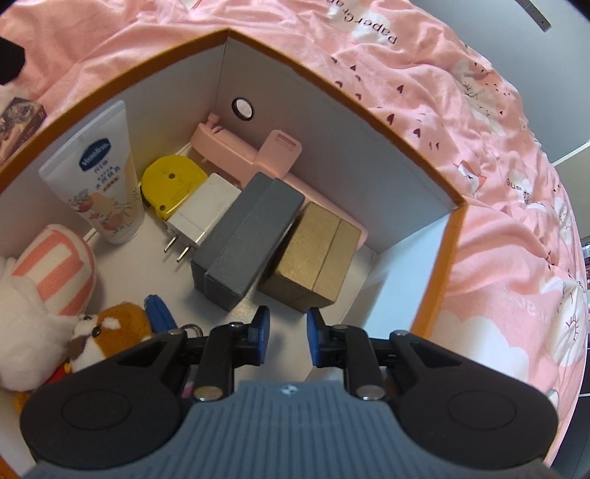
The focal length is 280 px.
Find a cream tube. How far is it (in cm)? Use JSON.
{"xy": [100, 173], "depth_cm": 12.3}
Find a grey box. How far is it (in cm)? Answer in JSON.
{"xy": [247, 240], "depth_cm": 15.0}
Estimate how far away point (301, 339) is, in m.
0.21
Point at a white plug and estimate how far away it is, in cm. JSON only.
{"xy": [203, 214], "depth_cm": 18.8}
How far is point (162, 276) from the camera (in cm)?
19.3
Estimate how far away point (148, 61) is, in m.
0.12
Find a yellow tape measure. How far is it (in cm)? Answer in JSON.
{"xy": [172, 186], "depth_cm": 20.1}
